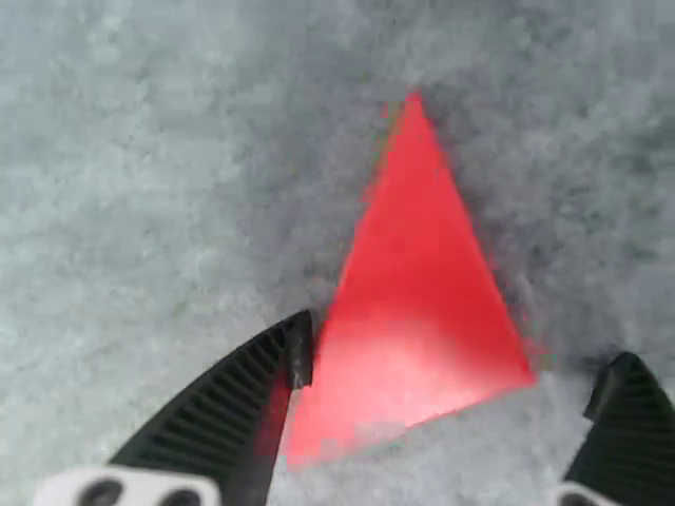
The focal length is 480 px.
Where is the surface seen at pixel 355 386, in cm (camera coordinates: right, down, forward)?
(0.6, 3.4, 11.6)

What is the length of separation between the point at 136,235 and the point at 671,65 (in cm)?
12.3

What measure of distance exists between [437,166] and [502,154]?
1.4cm

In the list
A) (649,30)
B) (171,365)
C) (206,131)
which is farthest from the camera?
(171,365)

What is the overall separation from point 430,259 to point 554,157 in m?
0.032

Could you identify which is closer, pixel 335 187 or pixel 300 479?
pixel 335 187

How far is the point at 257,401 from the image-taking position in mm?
95

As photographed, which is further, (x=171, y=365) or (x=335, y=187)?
(x=171, y=365)

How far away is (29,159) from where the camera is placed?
4.84 inches

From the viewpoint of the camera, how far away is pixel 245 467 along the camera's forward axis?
0.263 feet

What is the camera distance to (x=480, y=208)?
104 mm

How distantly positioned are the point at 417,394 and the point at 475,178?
0.167 feet

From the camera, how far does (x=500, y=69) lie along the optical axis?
0.095 meters

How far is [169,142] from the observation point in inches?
4.48

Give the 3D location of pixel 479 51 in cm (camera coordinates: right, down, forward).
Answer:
(2.9, -3.9, 9.5)

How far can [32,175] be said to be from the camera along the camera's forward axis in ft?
0.408

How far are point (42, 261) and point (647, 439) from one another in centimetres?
14.6

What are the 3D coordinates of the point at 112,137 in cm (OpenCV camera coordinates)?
(-5.3, -2.7, 11.6)

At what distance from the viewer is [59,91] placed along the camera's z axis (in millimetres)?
115

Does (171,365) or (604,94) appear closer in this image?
(604,94)

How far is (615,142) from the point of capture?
95mm

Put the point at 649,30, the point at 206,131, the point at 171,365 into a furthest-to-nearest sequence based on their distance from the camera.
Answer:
the point at 171,365
the point at 206,131
the point at 649,30
